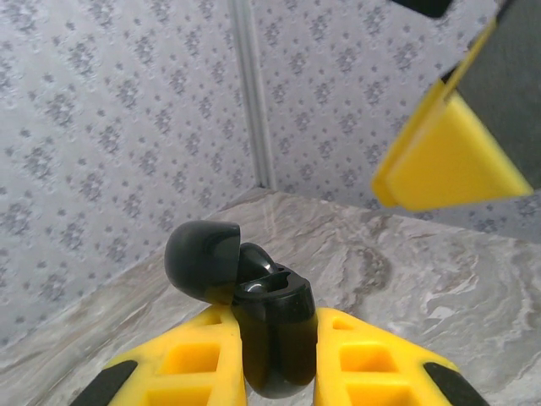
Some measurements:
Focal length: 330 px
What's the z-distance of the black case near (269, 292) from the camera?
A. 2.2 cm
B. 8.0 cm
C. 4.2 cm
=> B.
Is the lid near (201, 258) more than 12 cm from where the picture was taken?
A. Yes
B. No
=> B.
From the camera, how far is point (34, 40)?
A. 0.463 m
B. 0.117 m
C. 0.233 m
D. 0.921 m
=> A.
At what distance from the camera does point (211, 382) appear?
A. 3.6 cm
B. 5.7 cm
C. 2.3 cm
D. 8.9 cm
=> B.
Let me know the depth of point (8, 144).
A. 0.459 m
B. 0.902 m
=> A.
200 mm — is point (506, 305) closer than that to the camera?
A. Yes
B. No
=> B.
